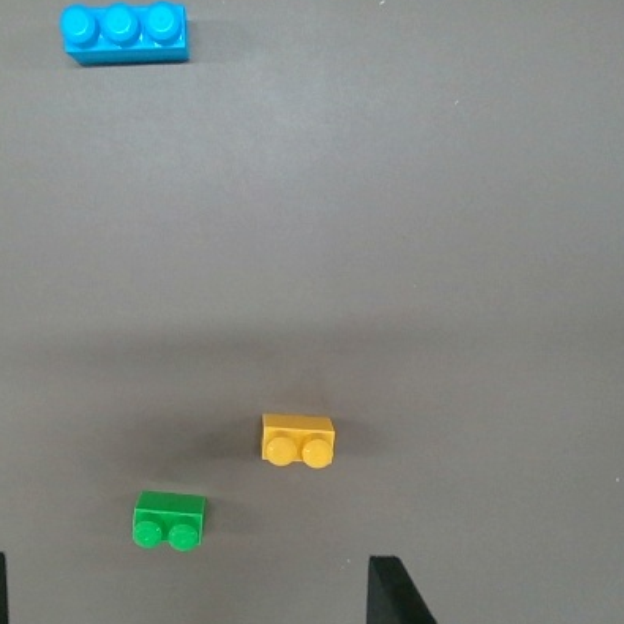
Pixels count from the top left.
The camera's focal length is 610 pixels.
### When adding a border on one side to centre the green brick at (169, 518), which side gets the border, left or right?
left

### Is it wrong to say the yellow block at (293, 436) isn't to the right of the green brick at (169, 518)?
yes

